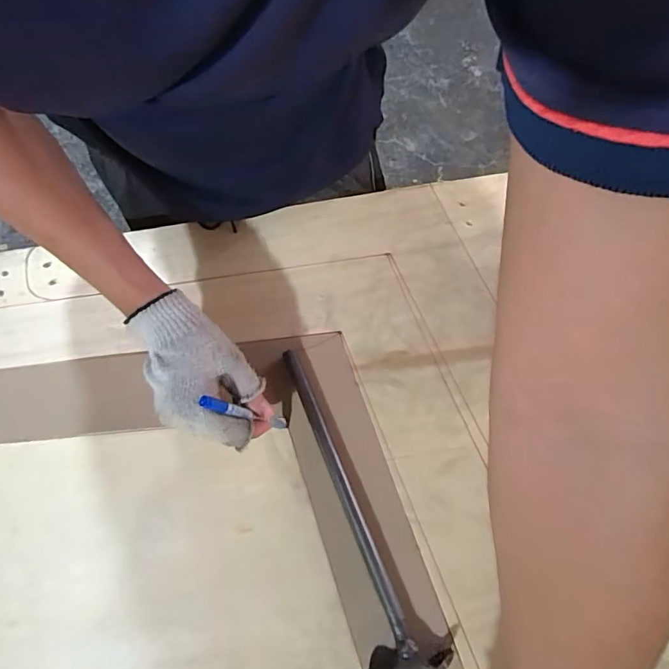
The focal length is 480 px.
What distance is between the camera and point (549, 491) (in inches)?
7.80

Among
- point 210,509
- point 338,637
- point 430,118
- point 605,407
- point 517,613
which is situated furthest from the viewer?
point 430,118

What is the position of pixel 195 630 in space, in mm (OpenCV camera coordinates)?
(-121, 257, 424)

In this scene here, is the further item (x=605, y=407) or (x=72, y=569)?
(x=72, y=569)

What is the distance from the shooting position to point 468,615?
1.377ft

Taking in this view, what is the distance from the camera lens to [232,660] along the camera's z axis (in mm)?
413

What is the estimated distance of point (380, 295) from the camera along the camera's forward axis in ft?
1.706

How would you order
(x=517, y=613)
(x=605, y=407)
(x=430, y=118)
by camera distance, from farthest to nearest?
(x=430, y=118), (x=517, y=613), (x=605, y=407)

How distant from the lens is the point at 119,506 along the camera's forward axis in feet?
1.499

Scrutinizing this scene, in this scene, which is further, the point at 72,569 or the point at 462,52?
the point at 462,52

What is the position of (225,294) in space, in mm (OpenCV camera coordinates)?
(-121, -45, 521)

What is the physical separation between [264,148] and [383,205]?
0.628 ft

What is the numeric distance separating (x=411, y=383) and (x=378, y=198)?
22.0 centimetres

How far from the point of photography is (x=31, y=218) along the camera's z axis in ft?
1.185

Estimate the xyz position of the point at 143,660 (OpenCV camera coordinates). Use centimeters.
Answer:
(-16.4, 27.9, 41.6)

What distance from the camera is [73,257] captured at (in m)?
0.382

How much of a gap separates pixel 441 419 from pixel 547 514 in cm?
27.4

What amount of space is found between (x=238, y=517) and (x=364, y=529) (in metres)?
0.120

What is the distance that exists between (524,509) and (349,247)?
37.3 cm

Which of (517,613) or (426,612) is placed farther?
(426,612)

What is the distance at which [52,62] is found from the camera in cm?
21.7

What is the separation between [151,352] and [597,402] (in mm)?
343

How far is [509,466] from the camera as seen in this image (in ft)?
0.698
